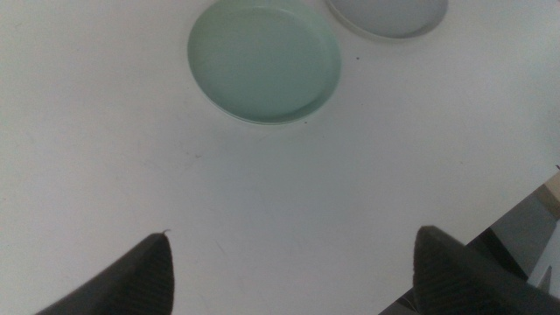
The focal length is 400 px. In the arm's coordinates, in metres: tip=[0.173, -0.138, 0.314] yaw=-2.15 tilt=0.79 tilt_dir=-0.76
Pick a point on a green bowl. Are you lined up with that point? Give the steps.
Green bowl: pixel (262, 59)
Where the gripper would land if lowered straight down: (239, 302)
Gap right in the image ≈ 0.027 m
Gap up in the image ≈ 0.280 m
Image right, in the arm's axes = (cos(yaw), sin(yaw)) = (cos(-2.15), sin(-2.15)) = (-0.547, -0.837)
Image up, in the arm's axes = (-sin(yaw), cos(yaw)) = (0.837, -0.547)
Move = gap right * image right + gap up * image up = 0.027 * (-0.547, -0.837) + 0.280 * (0.837, -0.547) = (0.220, -0.176) m
New position = tip + move = (0.173, -0.138) + (0.220, -0.176) = (0.393, -0.314) m
Distance to move = sqrt(0.220^2 + (-0.176)^2) = 0.282 m
Lined up (within 0.02 m)? 0.282 >= 0.02, so no
